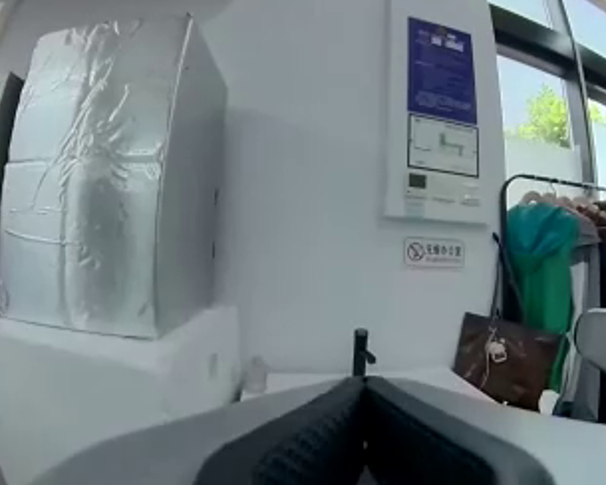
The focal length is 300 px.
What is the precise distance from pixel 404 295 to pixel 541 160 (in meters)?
1.231

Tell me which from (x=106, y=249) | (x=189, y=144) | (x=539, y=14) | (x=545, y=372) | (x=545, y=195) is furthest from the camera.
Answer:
(x=539, y=14)

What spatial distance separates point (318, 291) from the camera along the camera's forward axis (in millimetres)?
981

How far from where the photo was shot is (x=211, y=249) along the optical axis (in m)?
0.886

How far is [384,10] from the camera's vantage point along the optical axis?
103.1 cm

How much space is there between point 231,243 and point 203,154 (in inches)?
12.52

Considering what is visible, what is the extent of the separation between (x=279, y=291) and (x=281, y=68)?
2.587 ft

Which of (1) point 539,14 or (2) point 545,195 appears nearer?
(2) point 545,195

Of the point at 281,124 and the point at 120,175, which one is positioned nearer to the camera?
the point at 120,175

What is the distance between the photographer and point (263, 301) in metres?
0.973

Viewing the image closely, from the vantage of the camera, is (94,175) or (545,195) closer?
(94,175)

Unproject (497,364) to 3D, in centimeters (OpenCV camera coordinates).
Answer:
(65.4, 43.4, 85.5)

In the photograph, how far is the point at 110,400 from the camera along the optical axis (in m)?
0.451

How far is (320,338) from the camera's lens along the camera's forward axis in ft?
3.197

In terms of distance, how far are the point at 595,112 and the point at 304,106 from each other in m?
2.170

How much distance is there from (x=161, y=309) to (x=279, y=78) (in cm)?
85.9

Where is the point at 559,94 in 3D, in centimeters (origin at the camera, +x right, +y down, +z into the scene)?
(167.1, -100.7, 141.7)

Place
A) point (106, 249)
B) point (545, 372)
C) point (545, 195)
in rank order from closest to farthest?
point (106, 249), point (545, 372), point (545, 195)

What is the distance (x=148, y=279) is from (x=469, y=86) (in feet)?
4.124

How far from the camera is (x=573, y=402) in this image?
0.715 m

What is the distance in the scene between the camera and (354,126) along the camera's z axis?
1.006 metres

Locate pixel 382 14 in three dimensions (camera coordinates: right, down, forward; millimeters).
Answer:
(296, -952, 1030)

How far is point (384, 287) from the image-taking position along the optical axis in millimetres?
988
